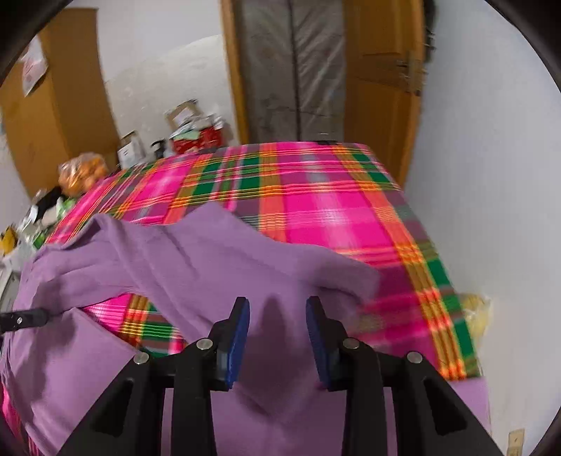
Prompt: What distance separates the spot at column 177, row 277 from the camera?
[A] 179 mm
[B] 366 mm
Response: [A]

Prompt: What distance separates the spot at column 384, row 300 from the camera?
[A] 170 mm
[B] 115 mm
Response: [A]

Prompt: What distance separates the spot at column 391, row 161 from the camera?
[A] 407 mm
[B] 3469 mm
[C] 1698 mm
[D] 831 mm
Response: [D]

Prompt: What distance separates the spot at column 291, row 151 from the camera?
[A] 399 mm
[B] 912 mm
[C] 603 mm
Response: [A]

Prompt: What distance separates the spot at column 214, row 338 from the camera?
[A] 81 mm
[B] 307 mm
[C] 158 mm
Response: [A]

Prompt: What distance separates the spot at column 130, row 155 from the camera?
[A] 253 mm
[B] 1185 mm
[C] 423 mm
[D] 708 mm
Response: [B]

